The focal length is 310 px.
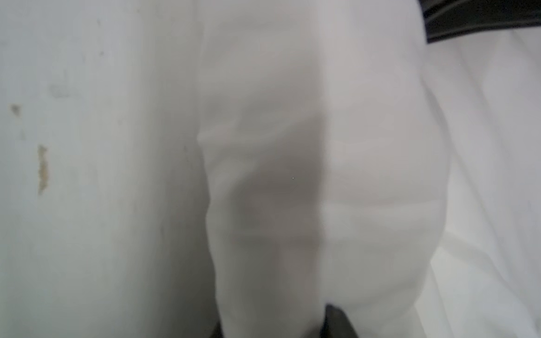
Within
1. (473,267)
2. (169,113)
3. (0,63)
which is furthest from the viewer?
(473,267)

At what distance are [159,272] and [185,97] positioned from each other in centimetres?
4.8

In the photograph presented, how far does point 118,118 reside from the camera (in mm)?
82

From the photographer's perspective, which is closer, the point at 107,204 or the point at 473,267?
the point at 107,204

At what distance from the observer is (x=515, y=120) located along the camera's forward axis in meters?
0.21

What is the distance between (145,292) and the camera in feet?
0.30

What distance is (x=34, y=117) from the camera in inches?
2.86

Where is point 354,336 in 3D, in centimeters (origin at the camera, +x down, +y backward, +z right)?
(4.0, -8.2, 2.2)

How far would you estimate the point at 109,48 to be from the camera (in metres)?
0.08

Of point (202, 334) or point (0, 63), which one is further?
point (202, 334)

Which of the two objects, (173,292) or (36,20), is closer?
(36,20)

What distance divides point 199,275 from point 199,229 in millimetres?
13

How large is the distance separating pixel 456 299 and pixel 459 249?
26 millimetres

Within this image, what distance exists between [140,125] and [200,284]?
48 millimetres

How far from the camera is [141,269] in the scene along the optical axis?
0.292 feet

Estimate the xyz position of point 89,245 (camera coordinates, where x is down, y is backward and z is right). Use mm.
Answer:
(18, -82, -46)

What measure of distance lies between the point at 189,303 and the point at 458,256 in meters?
0.14

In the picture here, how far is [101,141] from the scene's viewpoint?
81 millimetres

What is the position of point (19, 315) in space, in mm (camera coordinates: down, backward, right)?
(31, -75, -58)

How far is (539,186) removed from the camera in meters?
0.23

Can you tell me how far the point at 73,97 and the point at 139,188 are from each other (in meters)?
0.03

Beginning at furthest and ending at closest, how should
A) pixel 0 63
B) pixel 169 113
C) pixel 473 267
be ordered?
pixel 473 267
pixel 169 113
pixel 0 63

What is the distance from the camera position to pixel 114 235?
8.5 centimetres
